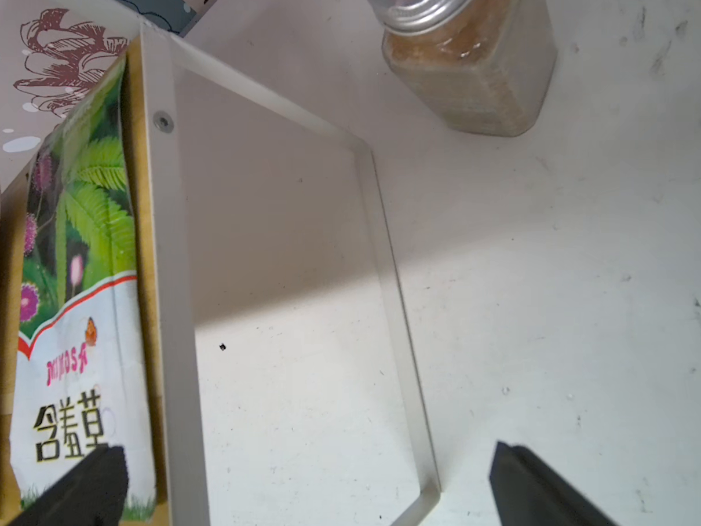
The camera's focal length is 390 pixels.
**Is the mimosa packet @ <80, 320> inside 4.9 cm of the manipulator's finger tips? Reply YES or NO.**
NO

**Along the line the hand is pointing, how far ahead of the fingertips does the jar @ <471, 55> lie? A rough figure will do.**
About 0.10 m

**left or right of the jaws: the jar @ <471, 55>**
Right

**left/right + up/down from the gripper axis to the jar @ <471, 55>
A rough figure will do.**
Right: 0.06 m; up: 0.08 m

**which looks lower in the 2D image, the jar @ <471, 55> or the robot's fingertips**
The robot's fingertips

